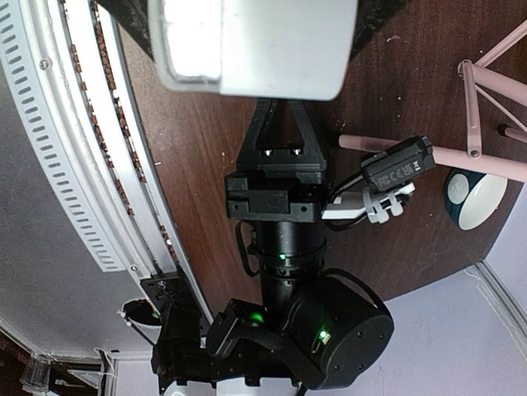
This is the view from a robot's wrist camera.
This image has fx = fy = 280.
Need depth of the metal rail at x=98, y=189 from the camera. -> 27.3 centimetres
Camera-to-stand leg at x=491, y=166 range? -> 14.8 centimetres
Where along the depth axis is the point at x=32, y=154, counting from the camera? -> 23.3 centimetres
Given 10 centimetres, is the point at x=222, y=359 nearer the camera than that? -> no
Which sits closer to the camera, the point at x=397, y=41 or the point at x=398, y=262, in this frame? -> the point at x=397, y=41
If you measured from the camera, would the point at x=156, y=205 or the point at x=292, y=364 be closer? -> the point at x=292, y=364
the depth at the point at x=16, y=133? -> 21.6 centimetres
